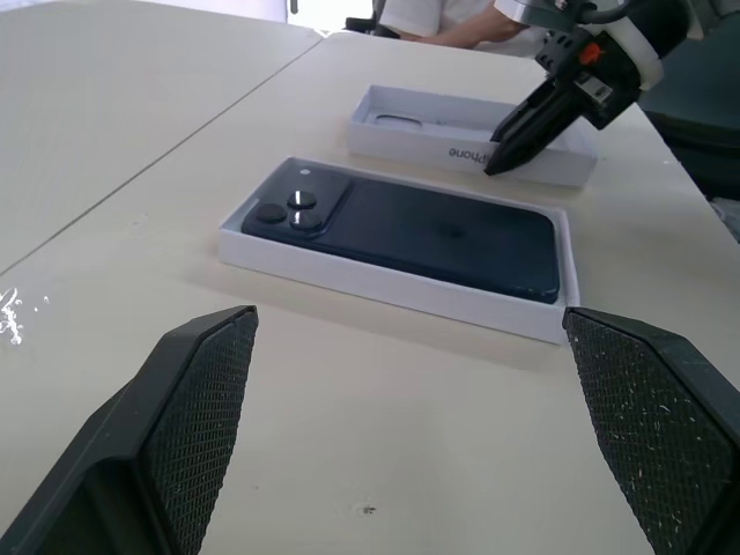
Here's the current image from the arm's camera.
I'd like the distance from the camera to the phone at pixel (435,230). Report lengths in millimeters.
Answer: About 244 millimeters.
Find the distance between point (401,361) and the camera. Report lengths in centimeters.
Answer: About 19.9 centimeters.
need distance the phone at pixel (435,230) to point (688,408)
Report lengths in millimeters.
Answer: About 186 millimeters.
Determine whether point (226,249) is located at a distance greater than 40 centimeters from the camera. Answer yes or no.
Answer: No.
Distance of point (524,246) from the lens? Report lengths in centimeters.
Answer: About 24.1 centimeters.
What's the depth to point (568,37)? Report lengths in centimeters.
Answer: About 27.9 centimeters.
